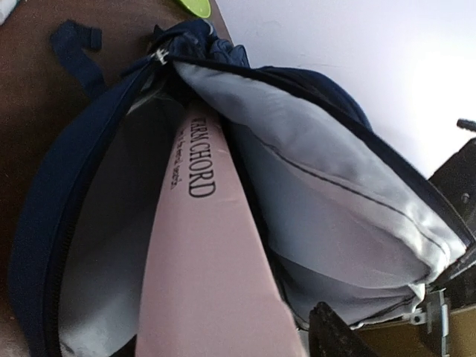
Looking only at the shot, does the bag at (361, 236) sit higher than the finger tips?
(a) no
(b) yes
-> (b) yes
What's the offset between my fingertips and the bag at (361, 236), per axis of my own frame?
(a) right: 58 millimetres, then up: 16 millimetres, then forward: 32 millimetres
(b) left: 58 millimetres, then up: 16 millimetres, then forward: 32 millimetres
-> (a) right: 58 millimetres, then up: 16 millimetres, then forward: 32 millimetres
